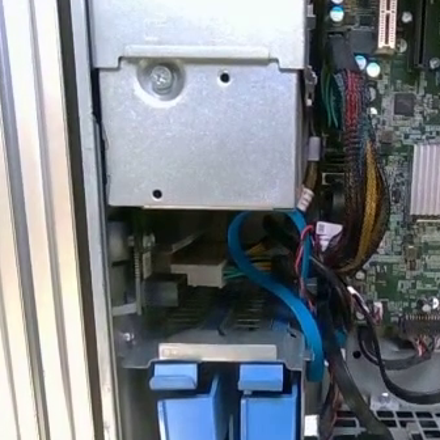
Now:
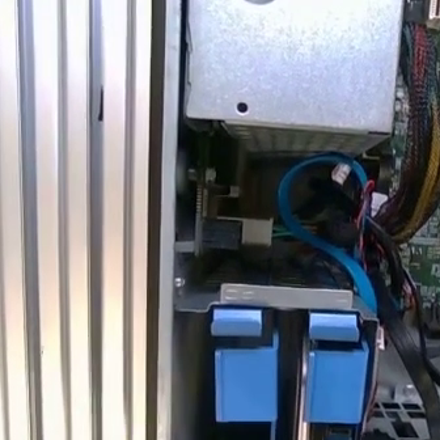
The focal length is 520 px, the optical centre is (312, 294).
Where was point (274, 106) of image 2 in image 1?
[186, 191]
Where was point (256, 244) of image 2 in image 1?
[209, 286]
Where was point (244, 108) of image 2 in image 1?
[159, 194]
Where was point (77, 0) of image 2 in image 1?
[50, 46]
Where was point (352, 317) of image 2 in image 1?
[279, 367]
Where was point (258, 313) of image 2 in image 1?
[194, 367]
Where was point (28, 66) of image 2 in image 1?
[9, 111]
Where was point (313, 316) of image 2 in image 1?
[243, 368]
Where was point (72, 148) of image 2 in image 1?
[56, 185]
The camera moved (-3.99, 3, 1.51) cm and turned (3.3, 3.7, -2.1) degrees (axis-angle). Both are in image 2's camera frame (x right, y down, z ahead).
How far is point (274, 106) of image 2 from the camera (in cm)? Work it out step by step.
Same point in image 1: (186, 191)
Lens distortion: small
Corrected for the turn = (186, 191) rotated by (-3.3, -3.7, 2.1) degrees = (155, 215)
Shift in x = 155 - 274 = -119 px
Pixels from centre = 155 - 312 = -157 px
Depth = (focal length * move right - pixels from centre * move ahead) / shift = (520 * (-3.99) - (-157) * 1.51) / (-119) = (-2074.8 - (-237.07)) / (-119) = -1837.73 / (-119) = 15.4 cm
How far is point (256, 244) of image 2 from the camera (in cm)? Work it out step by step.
Same point in image 1: (209, 286)
Lens distortion: small
Corrected for the turn = (209, 286) rotated by (-3.3, -3.7, 2.1) degrees = (173, 312)
Shift in x = 173 - 256 = -83 px
Pixels from centre = 173 - 312 = -139 px
Depth = (focal length * move right - pixels from centre * move ahead) / shift = (520 * (-3.99) - (-139) * 1.51) / (-83) = (-2074.8 - (-209.89)) / (-83) = -1864.91 / (-83) = 22.5 cm
